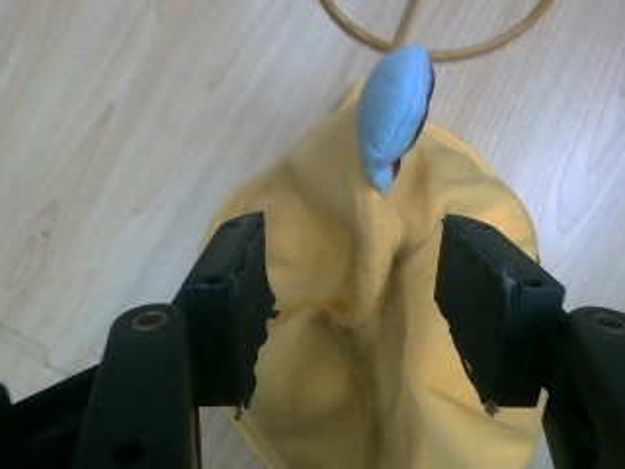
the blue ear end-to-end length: 33 mm
